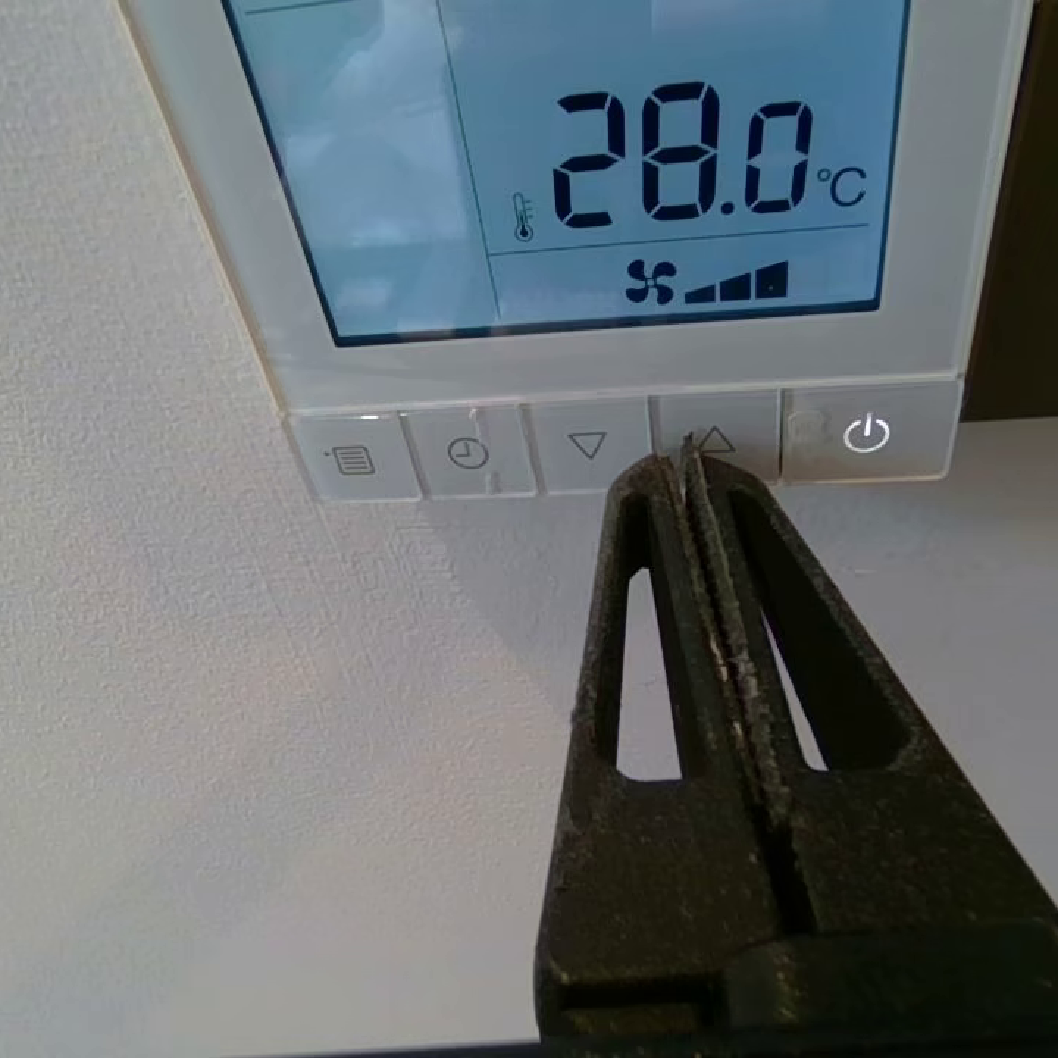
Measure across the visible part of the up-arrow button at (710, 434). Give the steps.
Real span: about 1.5 cm
Endpoints: (654, 434), (779, 434)
Span in the image = 779 - 654 = 125 px
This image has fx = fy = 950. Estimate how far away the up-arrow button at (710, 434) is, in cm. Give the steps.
Distance = focal length * real span / span in the image = 950 * 1.5 / 125 = 11.4 cm
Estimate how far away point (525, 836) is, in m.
0.209
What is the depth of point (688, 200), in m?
0.098
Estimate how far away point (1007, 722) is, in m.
0.173
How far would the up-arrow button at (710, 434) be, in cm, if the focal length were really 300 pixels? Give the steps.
Distance = focal length * real span / span in the image = 300 * 1.5 / 125 = 3.6 cm
